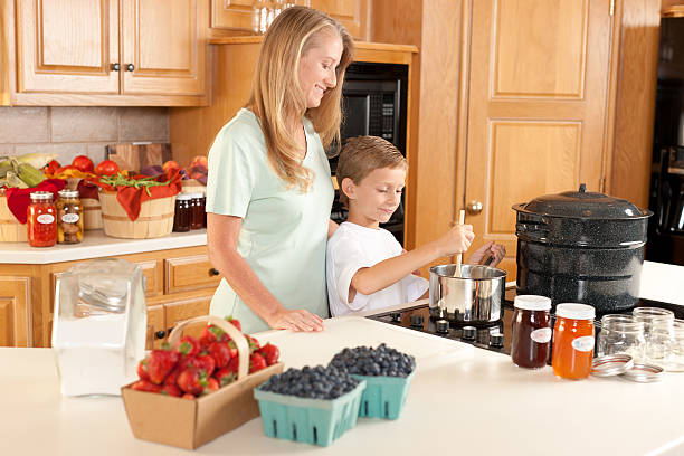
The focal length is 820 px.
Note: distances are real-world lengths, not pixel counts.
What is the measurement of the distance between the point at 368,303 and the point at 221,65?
1780mm

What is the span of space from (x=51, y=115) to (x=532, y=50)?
7.14 feet

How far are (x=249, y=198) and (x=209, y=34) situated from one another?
1.78m

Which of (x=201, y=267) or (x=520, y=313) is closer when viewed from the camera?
(x=520, y=313)

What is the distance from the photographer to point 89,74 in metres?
3.19

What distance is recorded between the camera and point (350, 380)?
1200mm

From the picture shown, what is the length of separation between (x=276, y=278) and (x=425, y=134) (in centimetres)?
198

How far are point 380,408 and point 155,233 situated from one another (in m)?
1.92

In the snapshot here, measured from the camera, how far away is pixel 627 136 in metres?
3.95

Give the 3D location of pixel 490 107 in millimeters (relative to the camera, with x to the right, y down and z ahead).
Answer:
(695, -564, 3855)

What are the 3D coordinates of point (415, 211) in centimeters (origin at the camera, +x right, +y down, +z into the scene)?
(34, -8, 383)

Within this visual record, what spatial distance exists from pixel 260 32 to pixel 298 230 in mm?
1752

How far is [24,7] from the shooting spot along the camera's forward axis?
9.78 feet

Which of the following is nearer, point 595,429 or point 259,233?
point 595,429

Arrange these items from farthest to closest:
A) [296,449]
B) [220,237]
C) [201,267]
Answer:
[201,267] → [220,237] → [296,449]

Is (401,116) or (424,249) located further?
(401,116)

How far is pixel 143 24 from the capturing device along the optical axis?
329cm

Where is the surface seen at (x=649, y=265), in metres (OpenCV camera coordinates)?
(0.99, 0.12, 2.64)

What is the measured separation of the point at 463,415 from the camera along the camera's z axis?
1296mm

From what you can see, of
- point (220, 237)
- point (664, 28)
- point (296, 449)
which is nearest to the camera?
point (296, 449)

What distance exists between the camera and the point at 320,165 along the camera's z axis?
205 centimetres

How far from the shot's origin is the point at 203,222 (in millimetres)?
3273

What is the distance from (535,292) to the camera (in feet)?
6.45
